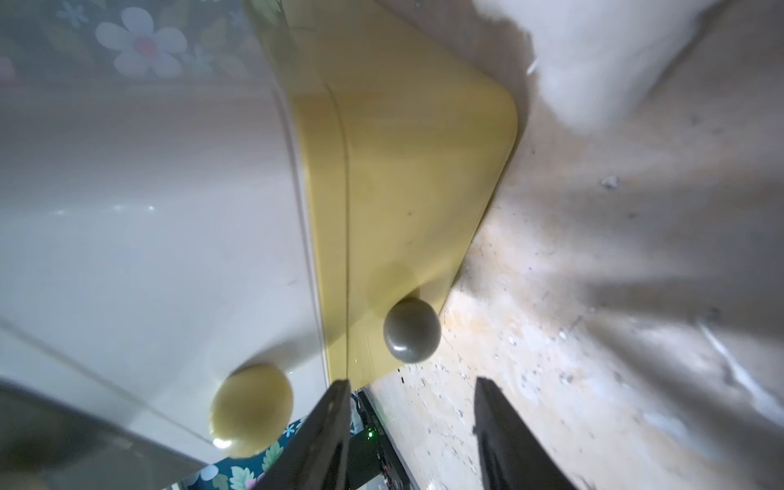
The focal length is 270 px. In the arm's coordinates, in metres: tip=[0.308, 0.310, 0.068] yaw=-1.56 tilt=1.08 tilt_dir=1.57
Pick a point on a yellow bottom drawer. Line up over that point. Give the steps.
Yellow bottom drawer: pixel (403, 190)
Where the gripper would land: (522, 336)
Offset right in the picture ≈ -0.013 m
Offset up in the picture ≈ 0.063 m
Picture right, in the arm's axes = (cos(yaw), sin(yaw)) = (cos(-1.56), sin(-1.56)) = (0.011, -1.000)
Picture up, in the arm's axes = (-sin(yaw), cos(yaw)) = (1.000, 0.011)
Move = offset right · picture right + offset up · picture up = -0.013 · (0.011, -1.000) + 0.063 · (1.000, 0.011) = (0.063, 0.014) m
New position = tip + move = (0.308, 0.310) + (0.063, 0.014) = (0.371, 0.324) m
Length of the move = √(0.063² + 0.014²) = 0.065 m
Already lined up (within 0.02 m)? 0.065 ≥ 0.02, so no
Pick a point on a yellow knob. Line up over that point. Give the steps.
Yellow knob: pixel (253, 409)
Where the gripper would land: (522, 336)
Offset right in the picture ≈ -0.028 m
Offset up in the picture ≈ -0.011 m
Picture right, in the arm's axes = (cos(yaw), sin(yaw)) = (cos(-1.56), sin(-1.56)) = (0.011, -1.000)
Picture up, in the arm's axes = (-sin(yaw), cos(yaw)) = (1.000, 0.011)
Move = offset right · picture right + offset up · picture up = -0.028 · (0.011, -1.000) + (-0.011) · (1.000, 0.011) = (-0.011, 0.028) m
New position = tip + move = (0.308, 0.310) + (-0.011, 0.028) = (0.297, 0.338) m
Length of the move = √((-0.011)² + 0.028²) = 0.030 m
Already lined up (within 0.02 m)? 0.030 ≥ 0.02, so no
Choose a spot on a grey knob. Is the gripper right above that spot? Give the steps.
Grey knob: pixel (412, 330)
Where the gripper would land: (522, 336)
Offset right in the picture ≈ -0.024 m
Offset up in the picture ≈ 0.001 m
Picture right, in the arm's axes = (cos(yaw), sin(yaw)) = (cos(-1.56), sin(-1.56)) = (0.011, -1.000)
Picture up, in the arm's axes = (-sin(yaw), cos(yaw)) = (1.000, 0.011)
Move = offset right · picture right + offset up · picture up = -0.024 · (0.011, -1.000) + 0.001 · (1.000, 0.011) = (0.001, 0.024) m
New position = tip + move = (0.308, 0.310) + (0.001, 0.024) = (0.309, 0.334) m
Length of the move = √(0.001² + 0.024²) = 0.024 m
Lined up (within 0.02 m)? 0.024 ≥ 0.02, so no
